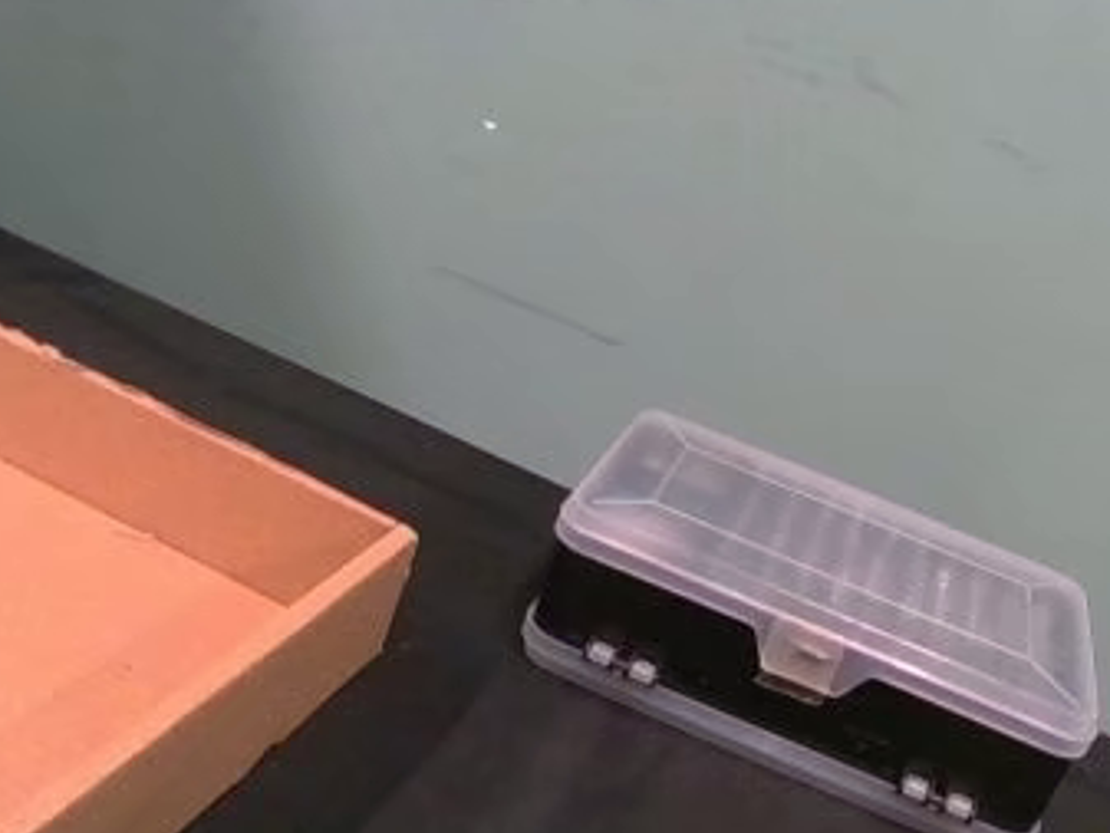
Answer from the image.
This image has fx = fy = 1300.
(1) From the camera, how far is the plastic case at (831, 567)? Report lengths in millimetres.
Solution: 369
